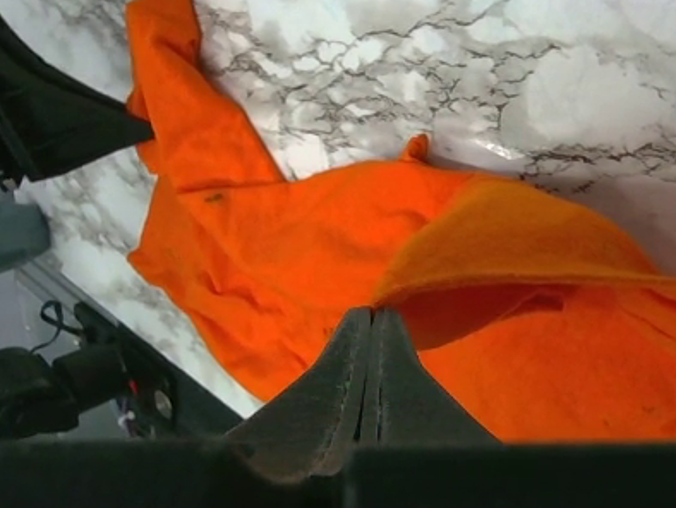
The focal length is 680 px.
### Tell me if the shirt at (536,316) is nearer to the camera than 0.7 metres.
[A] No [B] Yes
[B]

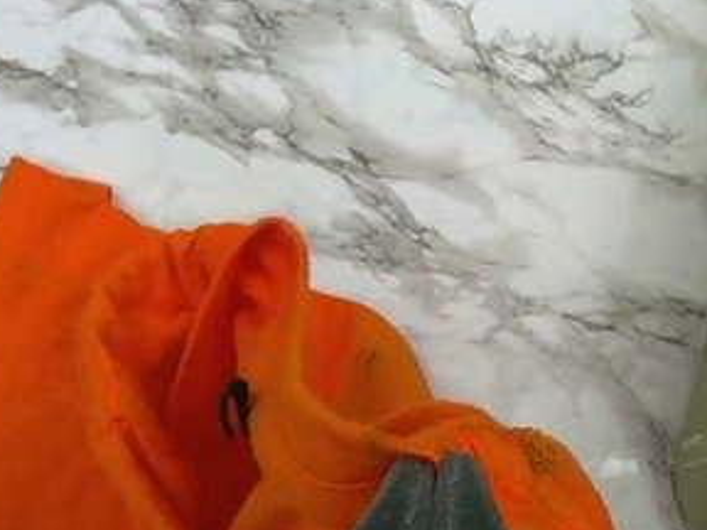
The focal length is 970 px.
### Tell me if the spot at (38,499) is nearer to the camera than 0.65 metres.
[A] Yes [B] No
[A]

